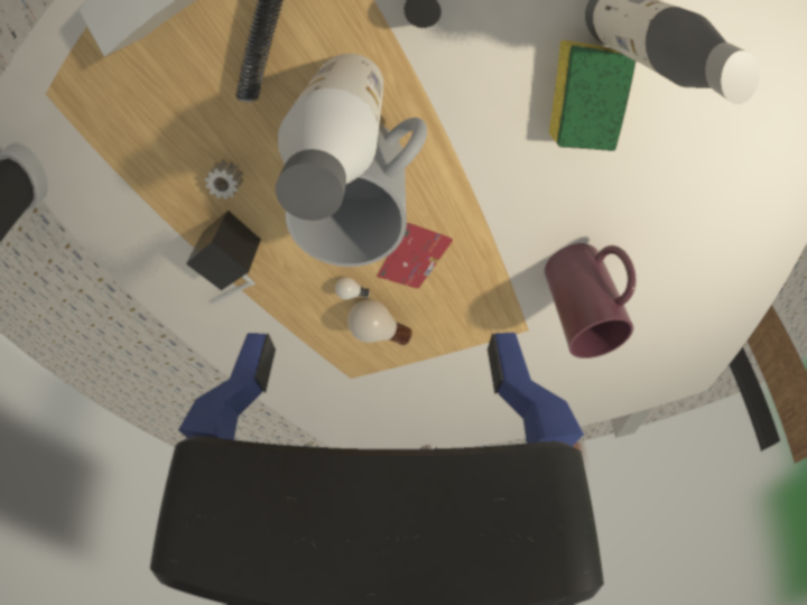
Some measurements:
What's the approach distance from the fingertips to the cap near x=423, y=12? No need to be exact. Around 18 centimetres to go.
Tell me how much farther the gripper must advance to line up with the bolt near x=258, y=49. No need to be exact. Approx. 18 centimetres.
Euclidean distance, fingertips → the spot at pixel x=256, y=272? No need to be exact. That's about 31 centimetres.
